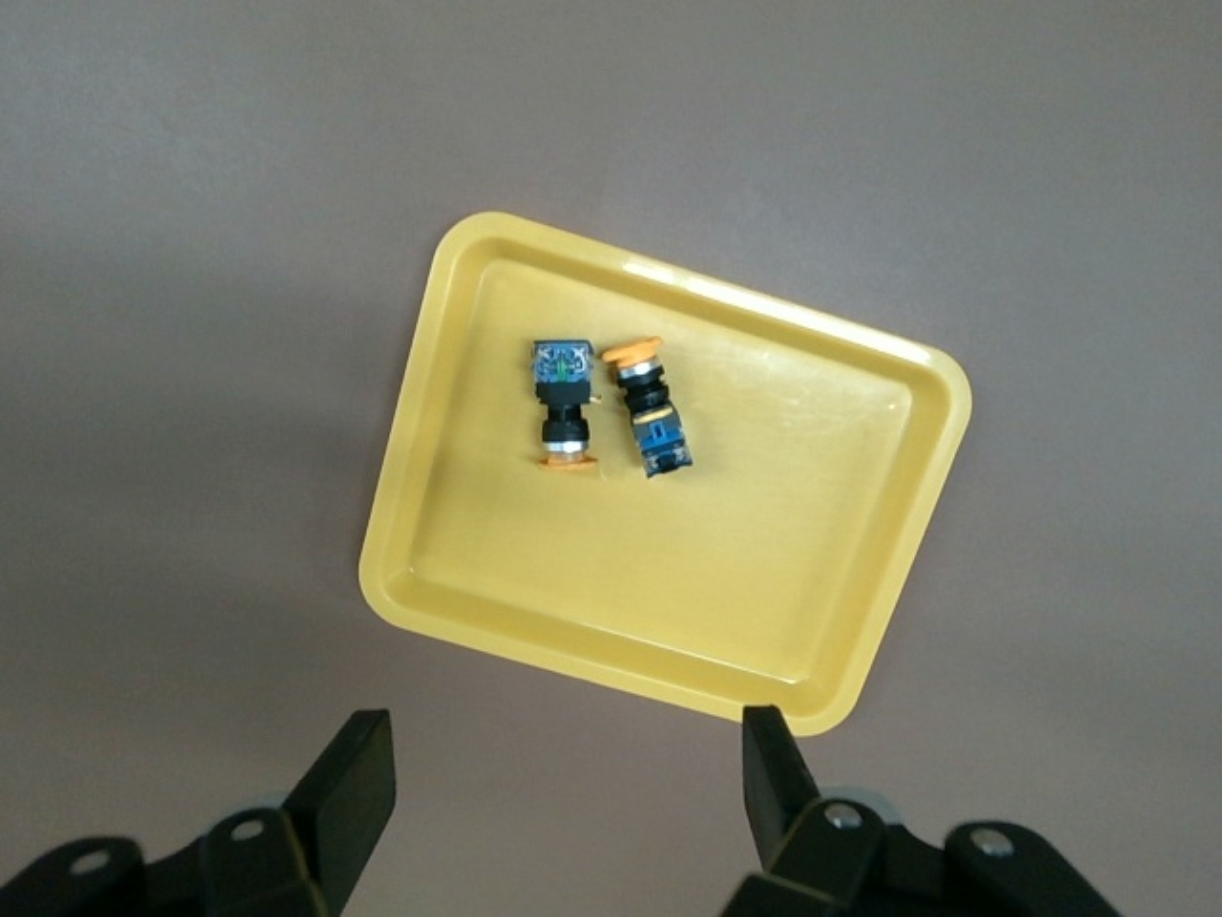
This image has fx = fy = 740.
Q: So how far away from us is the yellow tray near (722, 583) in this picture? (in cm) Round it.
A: 49
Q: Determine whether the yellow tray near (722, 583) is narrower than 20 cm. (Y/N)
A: N
